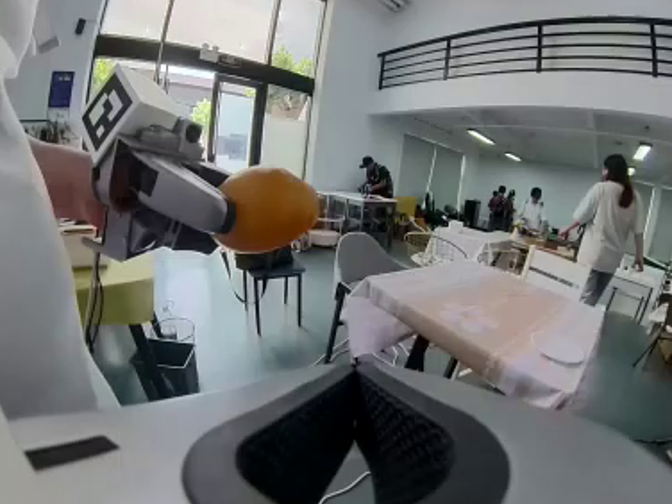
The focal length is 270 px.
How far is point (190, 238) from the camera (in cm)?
24.8
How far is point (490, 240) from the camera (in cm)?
262.5
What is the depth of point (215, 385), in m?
1.288
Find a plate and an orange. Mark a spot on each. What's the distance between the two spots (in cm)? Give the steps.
Plate: pixel (574, 356), depth ≈ 56.5 cm
Orange: pixel (267, 210), depth ≈ 18.5 cm
Gap across the image ≈ 70.0 cm
Depth gap = 56.5 - 18.5 = 38.0 cm
Total distance = √(gap across the image² + depth gap²) = √(70.0² + 38.0²) = 79.6 cm
